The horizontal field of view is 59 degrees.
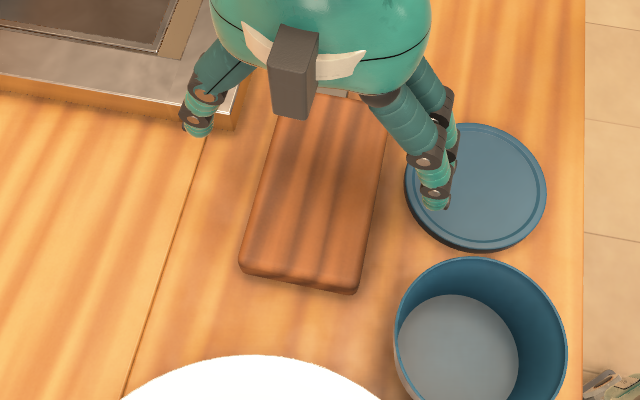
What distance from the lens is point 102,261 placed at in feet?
1.248

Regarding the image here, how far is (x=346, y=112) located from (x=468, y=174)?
0.098 metres

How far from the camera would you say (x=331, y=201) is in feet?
1.219

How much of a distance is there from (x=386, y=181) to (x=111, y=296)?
8.05 inches

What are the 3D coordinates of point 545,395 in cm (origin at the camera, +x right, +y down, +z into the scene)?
(12.1, 10.5, 30.2)

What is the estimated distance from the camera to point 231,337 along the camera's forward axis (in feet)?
1.183

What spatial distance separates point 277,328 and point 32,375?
15.4cm

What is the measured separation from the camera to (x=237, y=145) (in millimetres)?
418

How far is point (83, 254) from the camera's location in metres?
0.382

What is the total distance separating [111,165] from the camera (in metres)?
0.410

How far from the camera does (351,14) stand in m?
0.193

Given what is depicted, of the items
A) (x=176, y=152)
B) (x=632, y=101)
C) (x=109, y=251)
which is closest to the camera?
(x=109, y=251)

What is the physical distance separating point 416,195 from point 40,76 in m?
0.287

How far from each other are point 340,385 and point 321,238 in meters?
0.090

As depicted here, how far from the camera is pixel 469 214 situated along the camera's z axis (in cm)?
38.9

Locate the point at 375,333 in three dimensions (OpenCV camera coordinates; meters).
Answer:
(0.036, 0.086, 0.362)

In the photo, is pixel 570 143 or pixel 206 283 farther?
pixel 570 143

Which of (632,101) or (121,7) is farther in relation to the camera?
(632,101)

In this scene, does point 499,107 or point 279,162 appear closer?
point 279,162

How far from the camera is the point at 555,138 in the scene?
42.3 centimetres

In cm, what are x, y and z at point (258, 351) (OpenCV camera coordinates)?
(-3.9, 9.6, 35.7)

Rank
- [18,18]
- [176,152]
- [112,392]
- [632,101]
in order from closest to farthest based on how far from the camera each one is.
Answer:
[112,392], [176,152], [18,18], [632,101]

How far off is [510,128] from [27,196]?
0.358 meters
